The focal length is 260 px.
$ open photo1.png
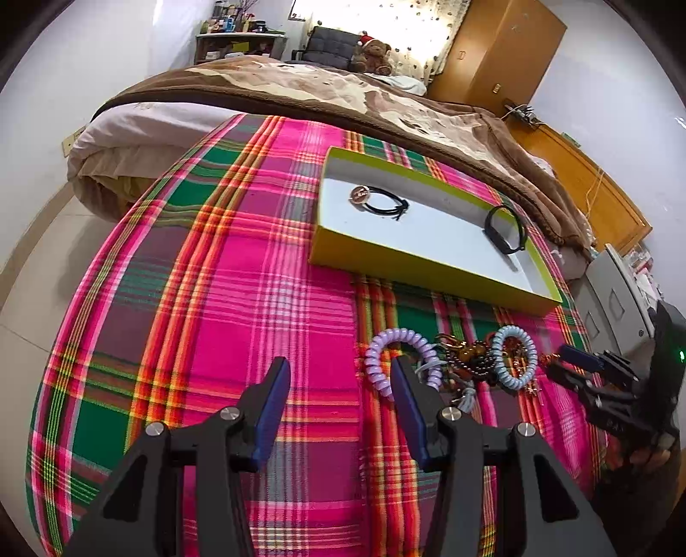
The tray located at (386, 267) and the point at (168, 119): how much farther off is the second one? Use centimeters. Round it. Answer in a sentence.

The range offset of the point at (168, 119) beyond the tray located at (386, 267) is 17 centimetres.

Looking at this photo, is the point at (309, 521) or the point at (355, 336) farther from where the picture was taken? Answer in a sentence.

Of the point at (309, 521) and the point at (355, 336), the one sitting further away is the point at (355, 336).

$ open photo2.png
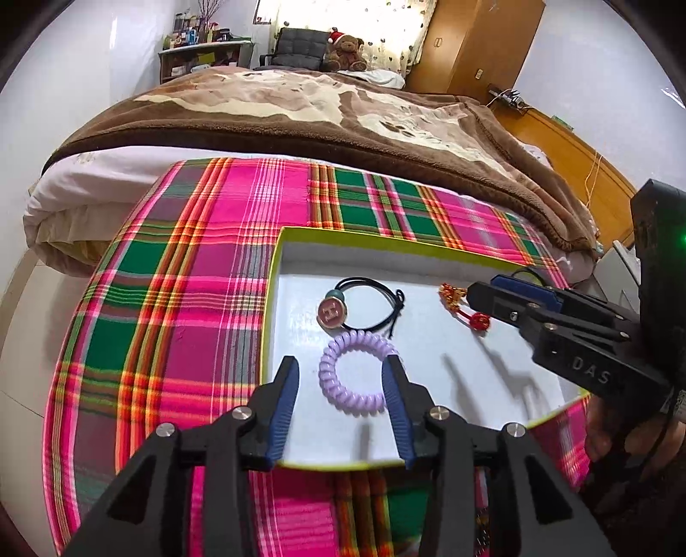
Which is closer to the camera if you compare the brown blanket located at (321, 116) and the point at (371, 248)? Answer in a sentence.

Of the brown blanket located at (321, 116) and the point at (371, 248), the lower depth value goes to the point at (371, 248).

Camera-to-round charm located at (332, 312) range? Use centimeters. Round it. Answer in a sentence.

The round charm located at (332, 312) has a depth from the camera of 17 centimetres.

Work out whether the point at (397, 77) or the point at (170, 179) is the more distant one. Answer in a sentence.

Of the pair the point at (397, 77) and the point at (170, 179), the one farther out is the point at (397, 77).

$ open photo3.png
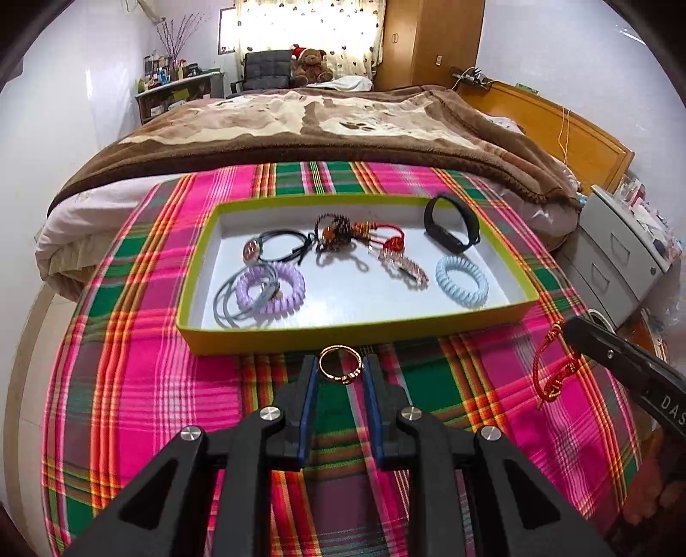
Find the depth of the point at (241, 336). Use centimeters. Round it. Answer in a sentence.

Along the camera's viewing axis, the point at (241, 336) is 15 centimetres out.

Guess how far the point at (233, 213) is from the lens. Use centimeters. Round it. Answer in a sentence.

The distance between the camera and the point at (233, 213) comes out to 24 centimetres.

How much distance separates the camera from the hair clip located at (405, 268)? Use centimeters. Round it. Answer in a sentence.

Along the camera's viewing axis, the hair clip located at (405, 268) is 23 centimetres out.

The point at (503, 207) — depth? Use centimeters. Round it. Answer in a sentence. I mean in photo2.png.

The distance from the camera to the point at (503, 207) is 48 centimetres.

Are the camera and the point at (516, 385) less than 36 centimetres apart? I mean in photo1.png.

Yes.

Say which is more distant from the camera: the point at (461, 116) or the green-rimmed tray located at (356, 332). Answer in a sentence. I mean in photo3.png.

Seen from the camera, of the point at (461, 116) and the green-rimmed tray located at (356, 332) the further one is the point at (461, 116).

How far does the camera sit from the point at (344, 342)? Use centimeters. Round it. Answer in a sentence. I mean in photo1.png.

The estimated depth of the point at (344, 342) from the camera is 16 centimetres.

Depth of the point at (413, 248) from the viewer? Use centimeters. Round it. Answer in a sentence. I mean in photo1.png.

The camera sees the point at (413, 248) at a depth of 23 centimetres.

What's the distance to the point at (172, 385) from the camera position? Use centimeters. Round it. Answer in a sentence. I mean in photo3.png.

Measured from the camera, the point at (172, 385) is 14 centimetres away.

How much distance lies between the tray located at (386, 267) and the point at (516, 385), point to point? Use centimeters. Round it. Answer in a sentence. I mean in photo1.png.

In the real scene, the tray located at (386, 267) and the point at (516, 385) are separated by 14 centimetres, point to point.

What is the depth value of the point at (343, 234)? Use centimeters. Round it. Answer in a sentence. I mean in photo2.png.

The z-distance from the camera to the point at (343, 234) is 19 centimetres.

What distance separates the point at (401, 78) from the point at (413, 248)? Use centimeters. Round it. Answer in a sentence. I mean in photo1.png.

Between the point at (401, 78) and the point at (413, 248), the distance is 251 centimetres.

